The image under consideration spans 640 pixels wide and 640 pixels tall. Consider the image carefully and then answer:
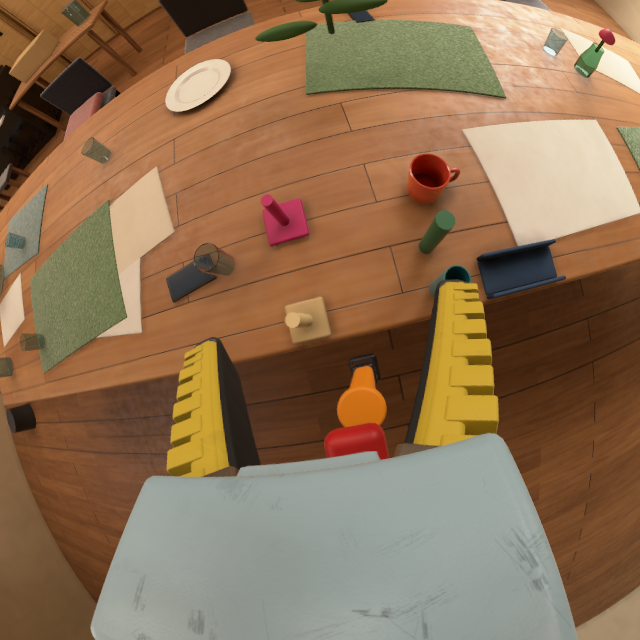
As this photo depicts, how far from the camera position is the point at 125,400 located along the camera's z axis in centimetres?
165.8

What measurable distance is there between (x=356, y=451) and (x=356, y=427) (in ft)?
0.060

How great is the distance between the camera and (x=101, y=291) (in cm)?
76.4

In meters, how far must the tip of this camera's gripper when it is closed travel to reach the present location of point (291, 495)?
0.098

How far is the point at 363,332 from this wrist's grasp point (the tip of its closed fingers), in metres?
0.512

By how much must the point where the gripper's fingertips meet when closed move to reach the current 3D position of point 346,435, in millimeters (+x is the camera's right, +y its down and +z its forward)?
(14, 74, 56)

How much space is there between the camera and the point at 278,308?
2.209 ft

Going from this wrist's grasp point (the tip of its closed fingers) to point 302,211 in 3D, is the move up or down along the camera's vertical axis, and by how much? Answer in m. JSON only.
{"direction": "up", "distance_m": 0.261}

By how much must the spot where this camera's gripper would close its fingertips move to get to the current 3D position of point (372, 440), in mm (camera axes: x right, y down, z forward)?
(32, 76, 49)

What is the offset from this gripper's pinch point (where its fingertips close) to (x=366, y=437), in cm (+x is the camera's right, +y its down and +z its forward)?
(2.8, 7.4, 5.1)

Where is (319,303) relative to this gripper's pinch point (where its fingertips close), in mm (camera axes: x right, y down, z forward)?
(-6, -44, 506)

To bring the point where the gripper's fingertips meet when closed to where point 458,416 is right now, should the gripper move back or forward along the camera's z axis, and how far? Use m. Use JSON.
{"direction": "back", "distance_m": 0.079}

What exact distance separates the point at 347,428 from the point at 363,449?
0.021 meters

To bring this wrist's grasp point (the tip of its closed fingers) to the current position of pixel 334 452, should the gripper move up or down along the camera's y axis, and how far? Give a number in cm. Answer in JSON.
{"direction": "down", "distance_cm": 8.6}

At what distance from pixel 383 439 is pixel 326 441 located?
0.133 ft

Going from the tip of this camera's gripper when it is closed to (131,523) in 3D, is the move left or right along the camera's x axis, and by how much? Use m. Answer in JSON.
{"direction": "left", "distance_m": 0.045}

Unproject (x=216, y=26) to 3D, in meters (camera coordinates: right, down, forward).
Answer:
(-0.637, -1.806, 1.083)

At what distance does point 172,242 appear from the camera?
726 millimetres

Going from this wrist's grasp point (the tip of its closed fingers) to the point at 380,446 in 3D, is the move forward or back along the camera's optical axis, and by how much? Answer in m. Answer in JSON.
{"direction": "forward", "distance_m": 0.050}

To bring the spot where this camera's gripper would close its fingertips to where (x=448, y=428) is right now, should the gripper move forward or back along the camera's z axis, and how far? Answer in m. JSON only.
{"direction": "back", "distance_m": 0.081}
